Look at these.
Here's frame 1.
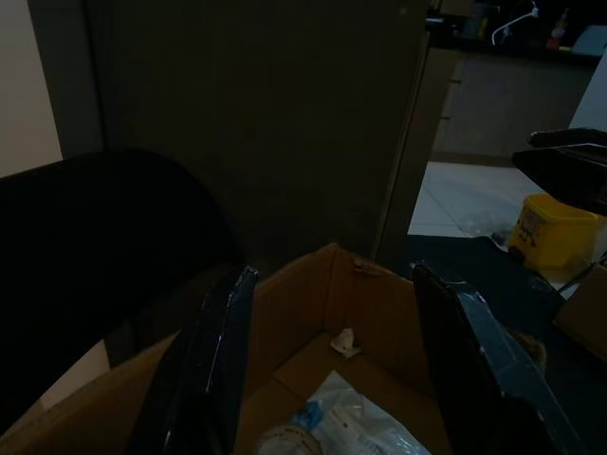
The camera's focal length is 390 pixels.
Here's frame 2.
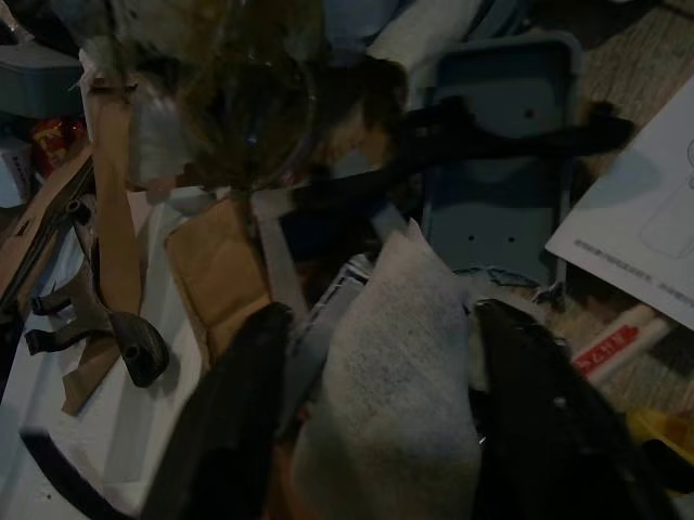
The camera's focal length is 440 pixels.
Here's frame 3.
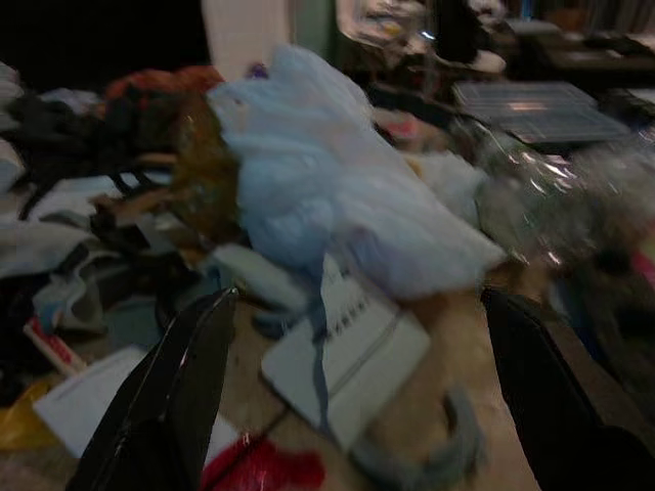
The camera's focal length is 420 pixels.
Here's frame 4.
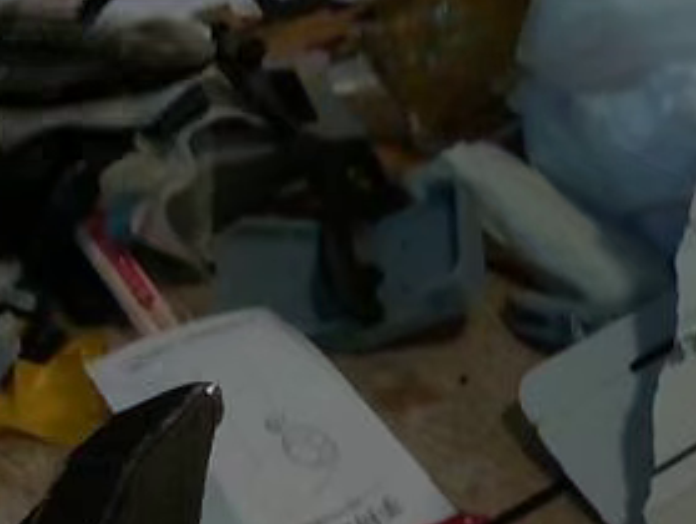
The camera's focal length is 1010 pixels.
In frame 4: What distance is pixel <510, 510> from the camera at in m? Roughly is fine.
Around 0.24 metres
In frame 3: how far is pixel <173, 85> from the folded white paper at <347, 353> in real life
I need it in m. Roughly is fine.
Around 0.39 metres
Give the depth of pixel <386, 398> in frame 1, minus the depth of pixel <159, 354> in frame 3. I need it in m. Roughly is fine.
0.44 metres
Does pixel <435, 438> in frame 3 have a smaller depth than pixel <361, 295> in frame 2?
No
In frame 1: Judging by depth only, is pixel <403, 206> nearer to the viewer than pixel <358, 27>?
No
